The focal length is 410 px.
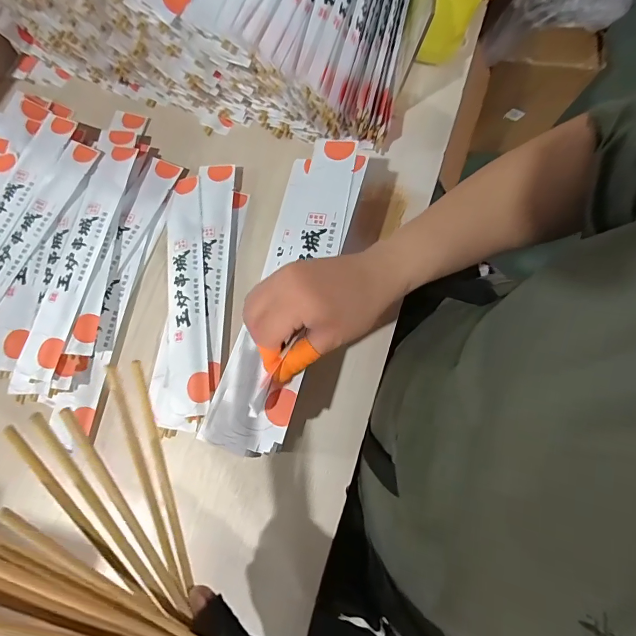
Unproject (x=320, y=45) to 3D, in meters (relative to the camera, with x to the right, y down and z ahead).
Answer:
(0.002, -0.282, 0.408)

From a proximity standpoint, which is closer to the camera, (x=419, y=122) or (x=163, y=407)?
(x=163, y=407)

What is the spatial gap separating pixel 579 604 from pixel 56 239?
0.522m

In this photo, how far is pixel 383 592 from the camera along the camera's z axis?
416 mm

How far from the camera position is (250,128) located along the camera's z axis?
49.4 centimetres

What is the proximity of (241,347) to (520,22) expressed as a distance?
2.582 ft

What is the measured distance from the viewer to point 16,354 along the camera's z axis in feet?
1.317

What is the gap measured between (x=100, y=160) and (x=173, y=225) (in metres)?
0.122

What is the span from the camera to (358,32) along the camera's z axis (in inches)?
16.49

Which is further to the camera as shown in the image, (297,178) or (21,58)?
(21,58)

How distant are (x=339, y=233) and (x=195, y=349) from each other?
0.191 meters

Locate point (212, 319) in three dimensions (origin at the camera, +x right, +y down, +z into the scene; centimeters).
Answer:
(-11.6, 0.1, 43.6)

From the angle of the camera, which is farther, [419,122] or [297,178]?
[419,122]

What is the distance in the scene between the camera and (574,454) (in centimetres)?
22.5

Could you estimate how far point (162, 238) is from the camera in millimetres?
461

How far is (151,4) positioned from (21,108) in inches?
9.13

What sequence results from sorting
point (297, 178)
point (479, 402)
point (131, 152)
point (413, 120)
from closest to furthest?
point (479, 402), point (297, 178), point (131, 152), point (413, 120)

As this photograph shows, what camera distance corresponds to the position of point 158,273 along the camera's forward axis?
1.485 feet

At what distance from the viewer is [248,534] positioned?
407 millimetres

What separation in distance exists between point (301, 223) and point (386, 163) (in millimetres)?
170

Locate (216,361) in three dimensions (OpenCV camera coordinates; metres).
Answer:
(-0.107, 0.045, 0.424)

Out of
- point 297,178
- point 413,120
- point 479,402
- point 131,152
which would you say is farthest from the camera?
point 413,120

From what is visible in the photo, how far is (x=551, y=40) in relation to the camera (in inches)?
30.79
